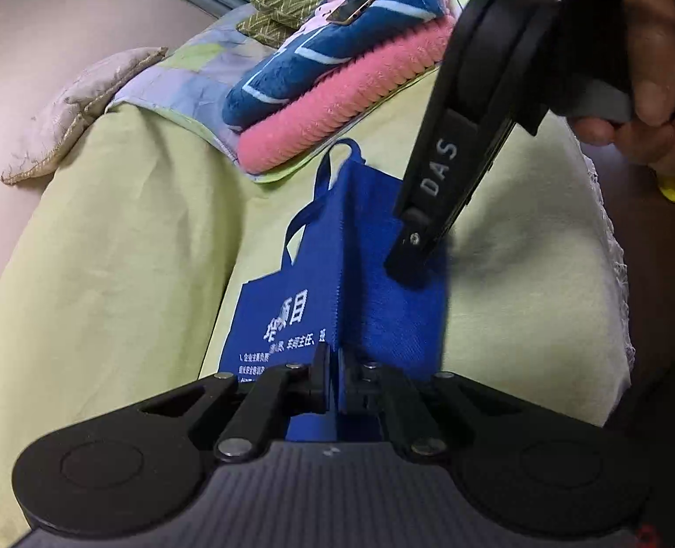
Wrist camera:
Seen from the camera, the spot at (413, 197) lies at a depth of 11.6 centimeters.
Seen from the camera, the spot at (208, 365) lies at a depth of 50.5 centimeters.
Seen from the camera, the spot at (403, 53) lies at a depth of 37.4 centimeters.
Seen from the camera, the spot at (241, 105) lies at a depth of 57.0 centimeters.
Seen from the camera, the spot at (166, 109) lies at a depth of 55.5 centimeters.
